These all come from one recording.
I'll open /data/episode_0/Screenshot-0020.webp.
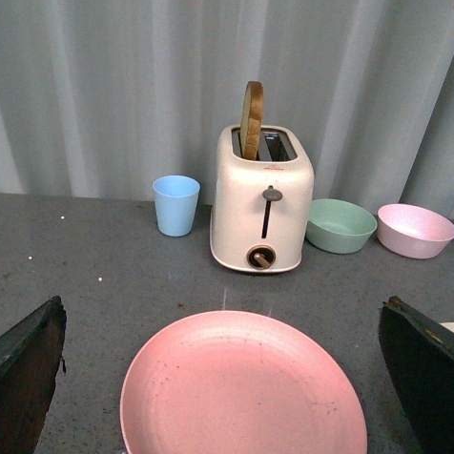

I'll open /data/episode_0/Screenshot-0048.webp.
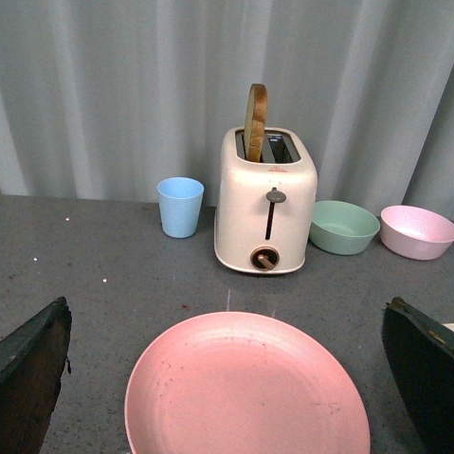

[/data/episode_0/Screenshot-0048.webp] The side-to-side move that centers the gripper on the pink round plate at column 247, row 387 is 0.051 m to the right.
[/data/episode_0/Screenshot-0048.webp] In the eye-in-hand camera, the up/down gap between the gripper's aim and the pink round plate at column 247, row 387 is 0.271 m down.
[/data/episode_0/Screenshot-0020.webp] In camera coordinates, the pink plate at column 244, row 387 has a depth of 0.396 m.
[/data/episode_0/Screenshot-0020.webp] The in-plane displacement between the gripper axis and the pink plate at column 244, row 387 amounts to 0.052 m to the right and 0.271 m down.
